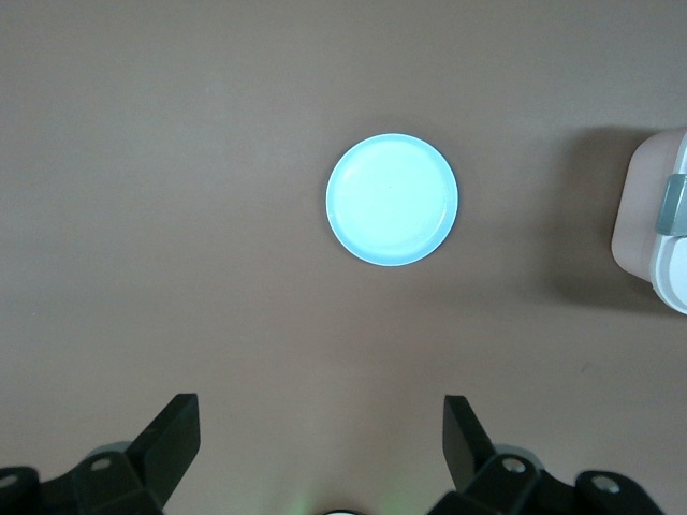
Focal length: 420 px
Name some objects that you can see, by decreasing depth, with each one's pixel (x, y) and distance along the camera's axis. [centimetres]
- light blue round plate: [392, 200], 60.3 cm
- white plastic container: [649, 240], 48.6 cm

